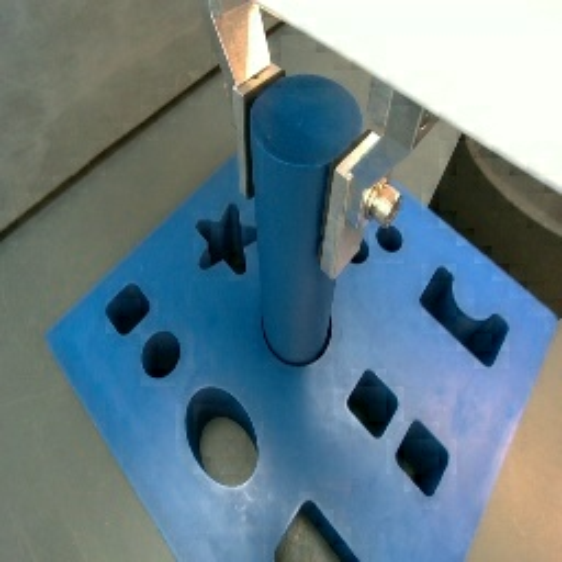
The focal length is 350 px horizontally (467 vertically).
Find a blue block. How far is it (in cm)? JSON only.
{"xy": [396, 444], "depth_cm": 18.7}
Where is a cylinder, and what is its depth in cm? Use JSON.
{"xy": [299, 126], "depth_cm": 12.1}
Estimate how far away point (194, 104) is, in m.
0.366
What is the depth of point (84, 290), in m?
0.276
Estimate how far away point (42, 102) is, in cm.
29.6
